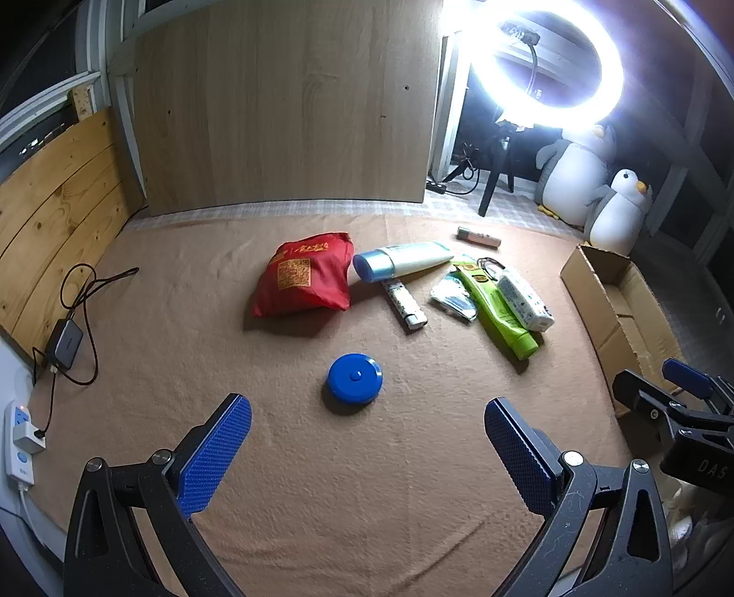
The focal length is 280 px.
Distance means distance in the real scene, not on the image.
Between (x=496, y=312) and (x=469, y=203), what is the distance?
29.7 cm

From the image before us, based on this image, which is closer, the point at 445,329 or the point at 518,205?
the point at 445,329

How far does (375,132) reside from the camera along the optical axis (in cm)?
39.5

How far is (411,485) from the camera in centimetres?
20.7

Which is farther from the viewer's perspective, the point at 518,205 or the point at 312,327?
the point at 518,205

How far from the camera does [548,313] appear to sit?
29.1 centimetres

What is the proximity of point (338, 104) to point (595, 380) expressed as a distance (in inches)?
21.51

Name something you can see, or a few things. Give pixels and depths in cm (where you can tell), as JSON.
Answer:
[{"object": "green tube", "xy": [497, 310], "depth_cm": 31.1}, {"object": "power strip", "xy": [20, 440]}, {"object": "blue packet", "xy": [454, 301], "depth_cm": 32.4}, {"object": "wooden board", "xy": [283, 105], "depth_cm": 34.9}, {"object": "blue round disc", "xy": [355, 377], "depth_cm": 25.3}, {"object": "red pouch", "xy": [305, 280], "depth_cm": 28.2}]

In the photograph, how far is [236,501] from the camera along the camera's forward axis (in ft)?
0.601

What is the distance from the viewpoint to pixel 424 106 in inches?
14.28

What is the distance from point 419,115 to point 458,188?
197 millimetres

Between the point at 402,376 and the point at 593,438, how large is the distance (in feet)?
0.809

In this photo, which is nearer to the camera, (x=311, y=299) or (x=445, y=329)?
(x=311, y=299)

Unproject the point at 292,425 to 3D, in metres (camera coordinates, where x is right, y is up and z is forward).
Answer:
(-0.069, -0.101, 0.234)

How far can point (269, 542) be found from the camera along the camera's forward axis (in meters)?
0.165

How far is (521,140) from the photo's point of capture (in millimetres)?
510

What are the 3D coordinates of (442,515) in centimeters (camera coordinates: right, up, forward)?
(6.2, -17.1, 18.9)

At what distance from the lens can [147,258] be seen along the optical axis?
1.171 feet
